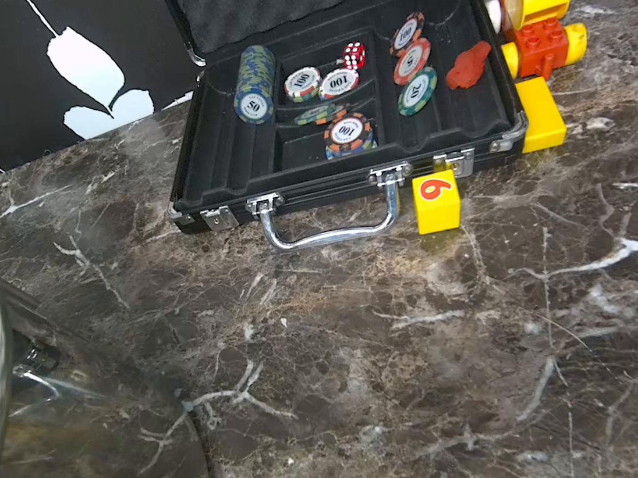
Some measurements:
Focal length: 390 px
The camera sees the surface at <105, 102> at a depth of 20.9 inches.
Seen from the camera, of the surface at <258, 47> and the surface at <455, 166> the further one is the surface at <258, 47>.
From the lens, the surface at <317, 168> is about 12.2 inches away.
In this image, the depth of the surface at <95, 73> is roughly 19.8 inches.
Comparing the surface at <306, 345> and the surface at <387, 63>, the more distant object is the surface at <387, 63>.
